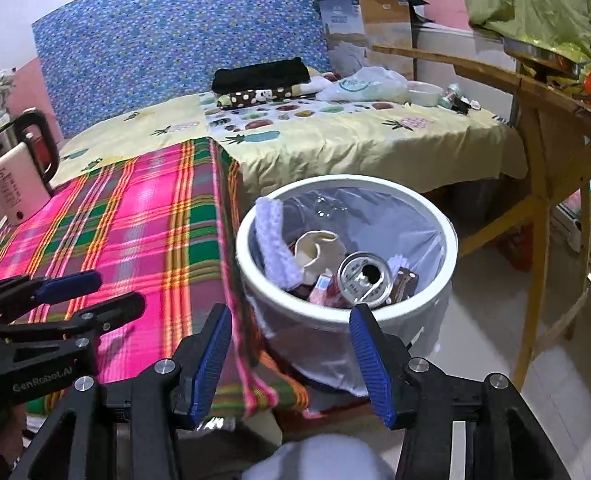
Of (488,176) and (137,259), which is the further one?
(488,176)

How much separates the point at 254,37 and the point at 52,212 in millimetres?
1304

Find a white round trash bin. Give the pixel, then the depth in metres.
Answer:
[248, 267], 0.259 metres

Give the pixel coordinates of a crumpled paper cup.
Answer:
(318, 254)

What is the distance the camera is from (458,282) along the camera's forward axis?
0.83m

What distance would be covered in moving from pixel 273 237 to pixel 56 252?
1.084 ft

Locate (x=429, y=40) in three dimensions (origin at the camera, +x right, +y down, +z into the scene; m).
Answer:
(0.642, -0.942, 0.988)

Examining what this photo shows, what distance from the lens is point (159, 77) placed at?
3.896 ft

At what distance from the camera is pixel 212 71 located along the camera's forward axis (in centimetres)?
125.6

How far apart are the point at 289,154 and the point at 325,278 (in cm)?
44.1

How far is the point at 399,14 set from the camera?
91.6cm

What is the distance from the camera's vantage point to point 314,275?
0.33 m

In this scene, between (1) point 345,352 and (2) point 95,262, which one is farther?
(2) point 95,262

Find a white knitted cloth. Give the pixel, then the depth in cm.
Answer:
(276,240), 29.9 cm

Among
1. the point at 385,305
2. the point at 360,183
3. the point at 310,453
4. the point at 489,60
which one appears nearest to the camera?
the point at 310,453

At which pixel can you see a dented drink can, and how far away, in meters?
(362, 279), 0.221 meters

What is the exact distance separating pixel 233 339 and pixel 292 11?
1586mm

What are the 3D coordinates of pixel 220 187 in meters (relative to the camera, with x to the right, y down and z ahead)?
(-0.115, -0.081, 0.419)

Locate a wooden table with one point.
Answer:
[540,87]

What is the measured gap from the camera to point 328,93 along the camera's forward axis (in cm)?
102.2

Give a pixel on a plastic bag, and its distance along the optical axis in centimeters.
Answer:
[364,87], 96.2 centimeters

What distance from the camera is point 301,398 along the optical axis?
0.788ft

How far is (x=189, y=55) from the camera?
116.5cm
